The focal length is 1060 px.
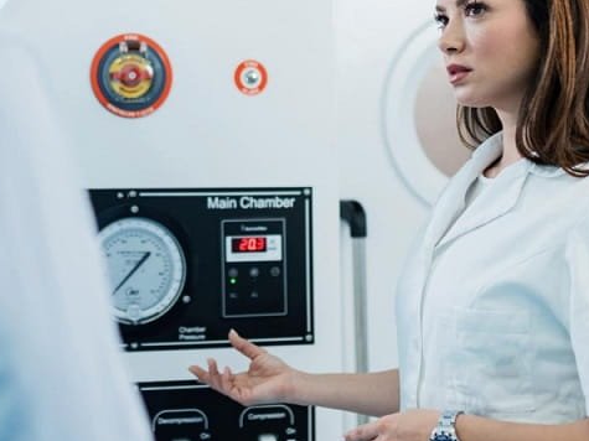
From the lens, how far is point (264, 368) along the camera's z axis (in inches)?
68.5

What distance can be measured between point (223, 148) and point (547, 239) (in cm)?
57

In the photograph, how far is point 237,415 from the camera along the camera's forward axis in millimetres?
1795

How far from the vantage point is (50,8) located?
5.51 ft

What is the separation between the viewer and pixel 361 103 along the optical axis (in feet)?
7.13

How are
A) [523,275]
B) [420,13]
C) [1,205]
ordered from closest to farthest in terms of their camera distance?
1. [1,205]
2. [523,275]
3. [420,13]

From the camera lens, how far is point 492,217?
155cm

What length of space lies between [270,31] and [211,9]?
0.35 ft

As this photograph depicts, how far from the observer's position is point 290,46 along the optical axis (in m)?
1.78

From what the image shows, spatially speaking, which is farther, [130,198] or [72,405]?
[130,198]

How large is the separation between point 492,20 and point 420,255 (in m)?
0.38

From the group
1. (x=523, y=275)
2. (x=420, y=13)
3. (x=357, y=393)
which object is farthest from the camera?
(x=420, y=13)

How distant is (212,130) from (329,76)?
0.22 metres

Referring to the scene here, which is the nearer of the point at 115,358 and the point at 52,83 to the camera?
the point at 115,358

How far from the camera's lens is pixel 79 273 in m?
0.77

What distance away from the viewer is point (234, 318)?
5.88 ft

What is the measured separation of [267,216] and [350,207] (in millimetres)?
399

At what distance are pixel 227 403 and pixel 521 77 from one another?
0.72 meters

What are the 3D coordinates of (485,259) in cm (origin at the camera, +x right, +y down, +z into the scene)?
(26, 5, 151)

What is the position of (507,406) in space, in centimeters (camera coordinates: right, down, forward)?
(28, 25, 147)

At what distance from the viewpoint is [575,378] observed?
1458 millimetres

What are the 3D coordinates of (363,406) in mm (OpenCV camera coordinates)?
(108, 296, 1728)
